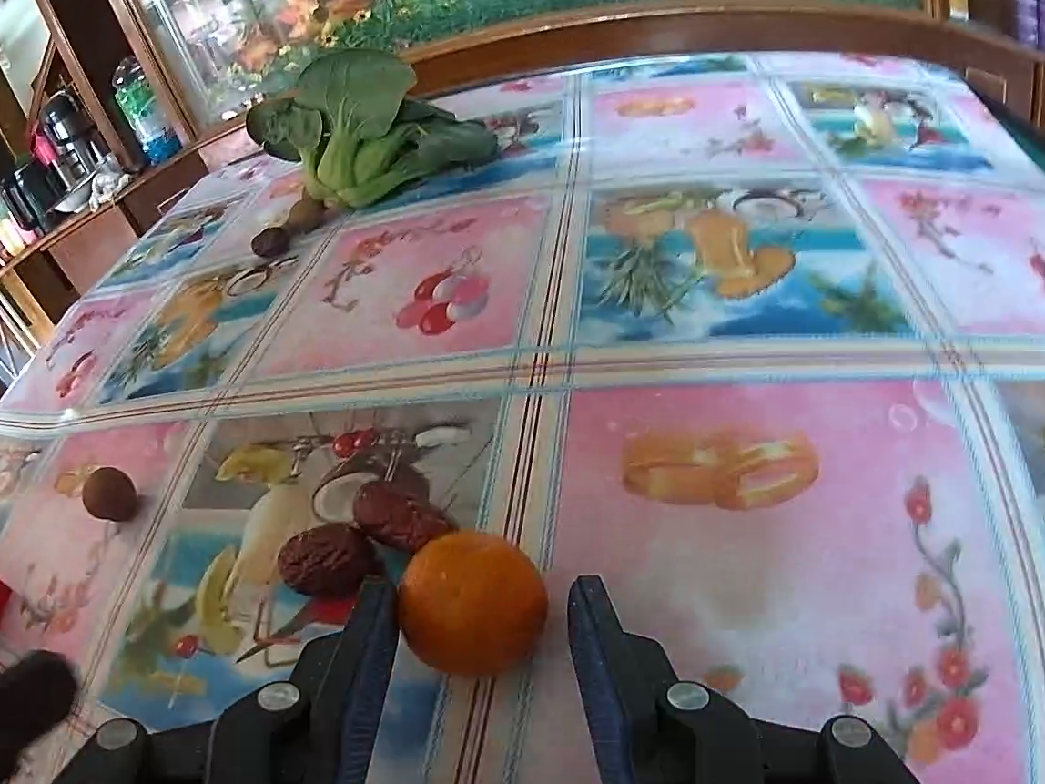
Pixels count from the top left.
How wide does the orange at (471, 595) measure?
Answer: 3.2 centimetres.
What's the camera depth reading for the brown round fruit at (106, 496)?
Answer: 19.2 centimetres.
